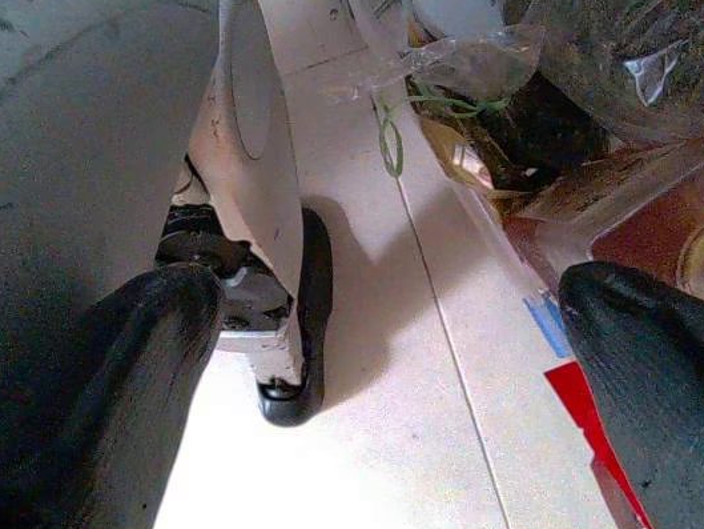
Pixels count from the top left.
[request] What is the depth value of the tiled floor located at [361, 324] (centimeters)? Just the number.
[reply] 58.7
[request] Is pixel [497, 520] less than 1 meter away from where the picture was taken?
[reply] yes
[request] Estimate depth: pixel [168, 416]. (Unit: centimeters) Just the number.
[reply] 8.1
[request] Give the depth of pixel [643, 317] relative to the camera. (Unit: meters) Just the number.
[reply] 0.077
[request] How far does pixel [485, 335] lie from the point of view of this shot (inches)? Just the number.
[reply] 21.4
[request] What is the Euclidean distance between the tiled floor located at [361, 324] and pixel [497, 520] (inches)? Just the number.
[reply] 9.2
